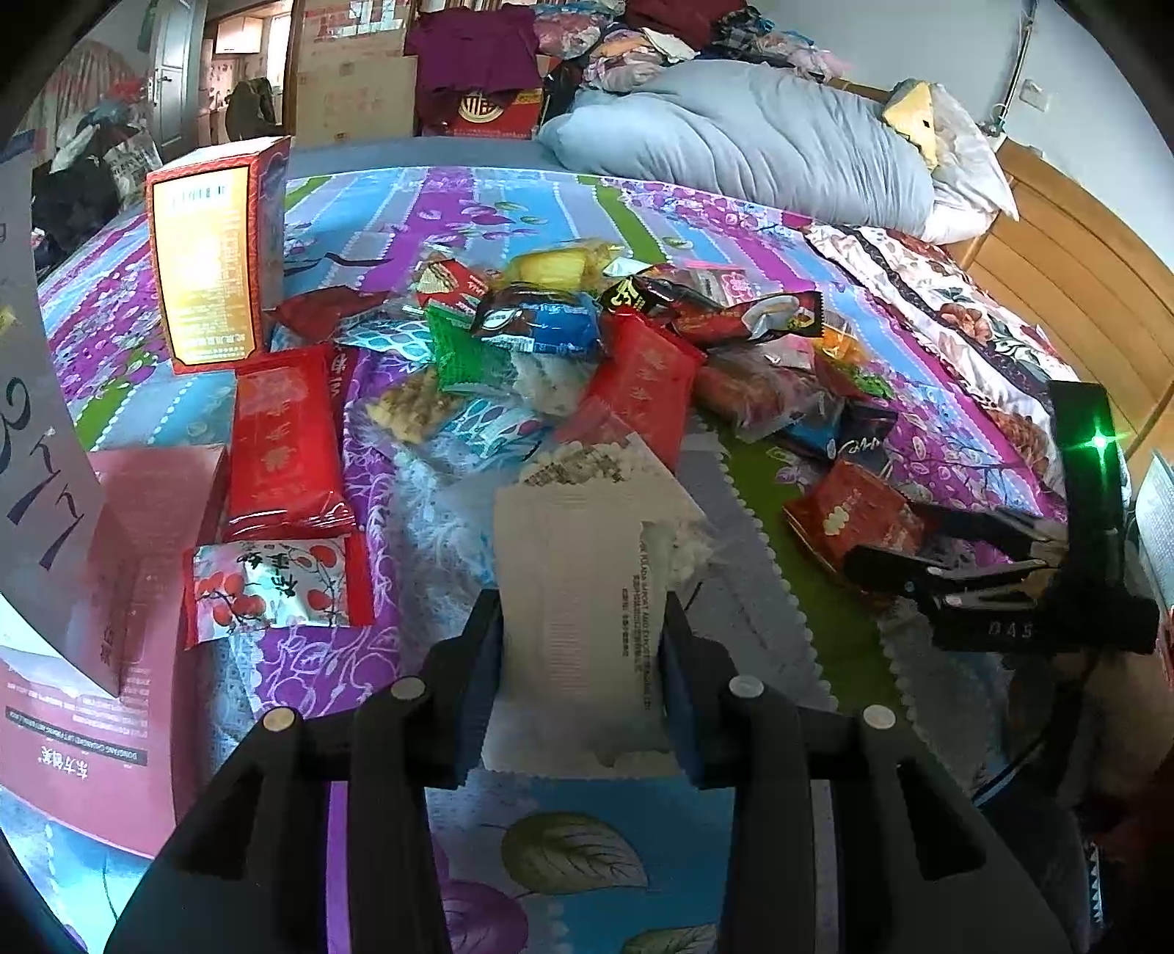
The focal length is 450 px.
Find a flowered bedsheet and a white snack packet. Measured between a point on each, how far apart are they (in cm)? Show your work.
Flowered bedsheet: at (573, 845), depth ≈ 10.9 cm
White snack packet: at (580, 529), depth ≈ 10.4 cm
Offset in the image plane ≈ 10.2 cm
Depth offset = 10.9 - 10.4 = 0.5 cm
Straight-line distance = √(offset in the image plane² + depth offset²) = √(10.2² + 0.5²) = 10.2 cm
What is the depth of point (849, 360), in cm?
35.2
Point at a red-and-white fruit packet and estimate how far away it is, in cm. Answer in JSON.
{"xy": [272, 588], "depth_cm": 11.9}
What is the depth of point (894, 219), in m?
0.651
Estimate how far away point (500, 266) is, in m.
0.340
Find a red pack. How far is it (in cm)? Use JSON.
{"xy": [283, 434], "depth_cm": 17.3}
